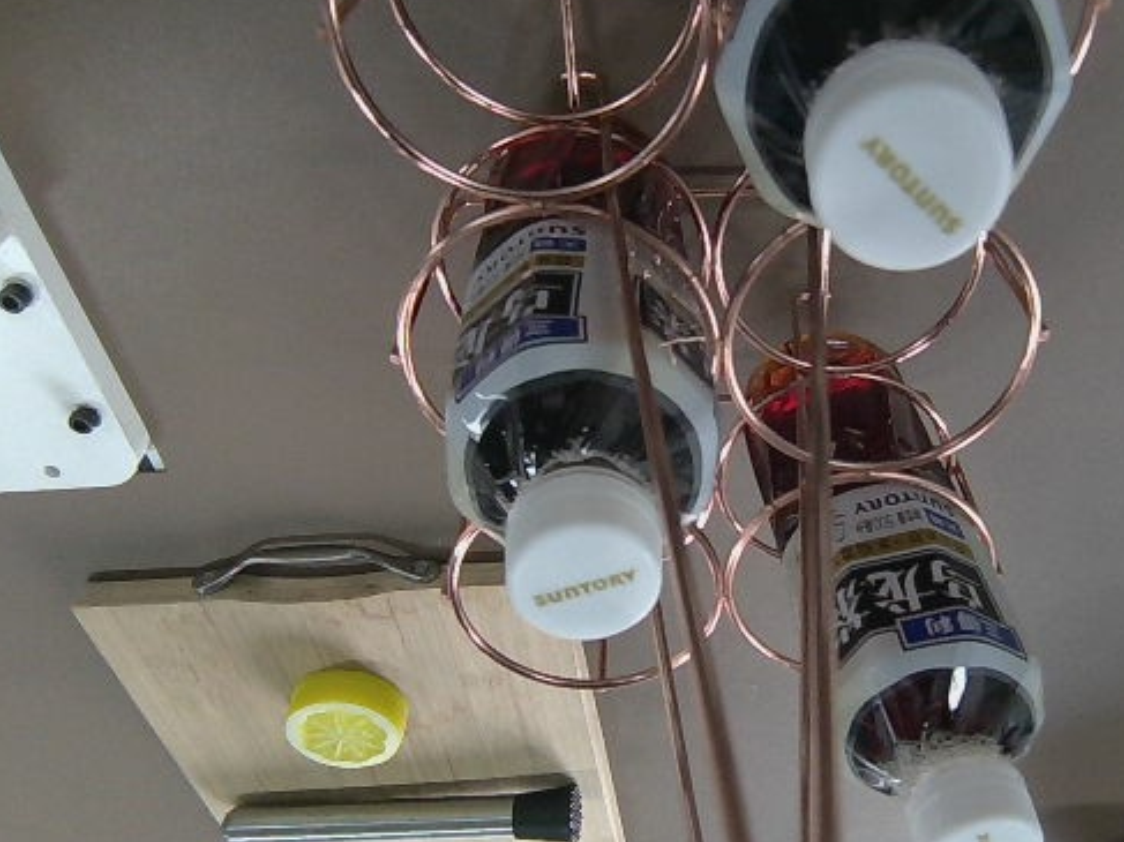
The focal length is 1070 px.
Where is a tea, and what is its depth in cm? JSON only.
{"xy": [898, 123], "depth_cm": 19.0}
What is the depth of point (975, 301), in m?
0.423
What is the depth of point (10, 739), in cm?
60.0
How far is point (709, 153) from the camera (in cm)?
38.1
